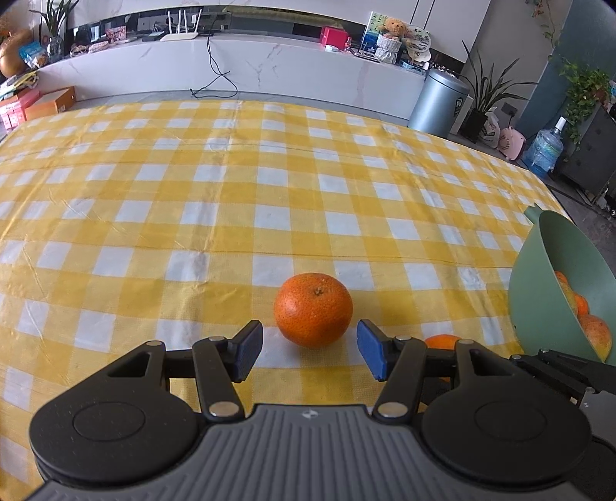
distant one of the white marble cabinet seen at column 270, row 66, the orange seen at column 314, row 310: The white marble cabinet.
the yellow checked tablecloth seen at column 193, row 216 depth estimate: 22.6 centimeters.
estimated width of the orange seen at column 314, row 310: 4.7 centimeters.
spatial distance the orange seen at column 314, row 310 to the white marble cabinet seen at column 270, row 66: 154.2 centimeters.
